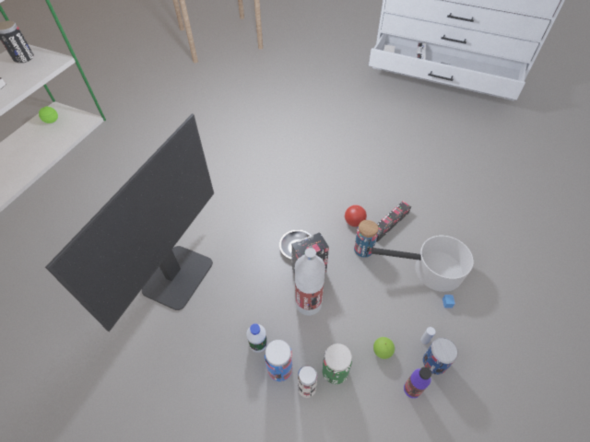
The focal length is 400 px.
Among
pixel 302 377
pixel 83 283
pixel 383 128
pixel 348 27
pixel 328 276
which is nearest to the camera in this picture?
pixel 83 283

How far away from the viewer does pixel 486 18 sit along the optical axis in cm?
177.1

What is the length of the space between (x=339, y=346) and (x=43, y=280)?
1054 mm

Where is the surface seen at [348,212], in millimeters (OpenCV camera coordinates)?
(197, -33, 1499)

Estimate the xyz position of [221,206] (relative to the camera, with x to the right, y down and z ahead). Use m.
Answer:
(-0.292, -0.057, 1.606)

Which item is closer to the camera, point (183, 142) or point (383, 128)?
point (183, 142)

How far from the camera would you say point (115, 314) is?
1.137 meters

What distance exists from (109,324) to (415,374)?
2.793ft

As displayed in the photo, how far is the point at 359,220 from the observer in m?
1.485

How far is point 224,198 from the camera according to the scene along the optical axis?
1.632 metres

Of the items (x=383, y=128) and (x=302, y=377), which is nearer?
(x=302, y=377)

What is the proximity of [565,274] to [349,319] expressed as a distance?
78.0cm

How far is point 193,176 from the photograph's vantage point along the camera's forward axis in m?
1.276

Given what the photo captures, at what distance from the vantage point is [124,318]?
132.3cm

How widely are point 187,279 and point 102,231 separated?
464mm

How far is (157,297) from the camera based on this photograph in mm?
1355

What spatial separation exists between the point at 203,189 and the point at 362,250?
59.0 centimetres

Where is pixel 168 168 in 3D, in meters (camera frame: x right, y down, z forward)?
(-0.359, -0.147, 1.141)

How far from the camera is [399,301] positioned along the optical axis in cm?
134.9

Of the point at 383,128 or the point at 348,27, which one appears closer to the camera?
the point at 383,128

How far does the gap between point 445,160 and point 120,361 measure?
4.822ft

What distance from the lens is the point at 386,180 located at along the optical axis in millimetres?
1681

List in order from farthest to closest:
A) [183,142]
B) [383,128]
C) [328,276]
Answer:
[383,128] > [328,276] > [183,142]
